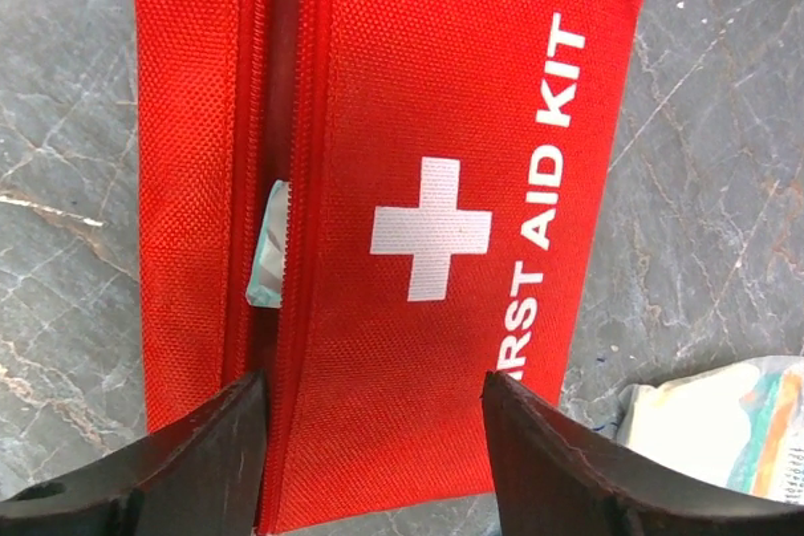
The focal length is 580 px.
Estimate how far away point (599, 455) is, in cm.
8.9
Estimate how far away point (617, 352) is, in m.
0.223
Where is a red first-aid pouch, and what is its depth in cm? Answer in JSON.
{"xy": [427, 106], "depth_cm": 13.1}
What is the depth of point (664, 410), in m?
0.228
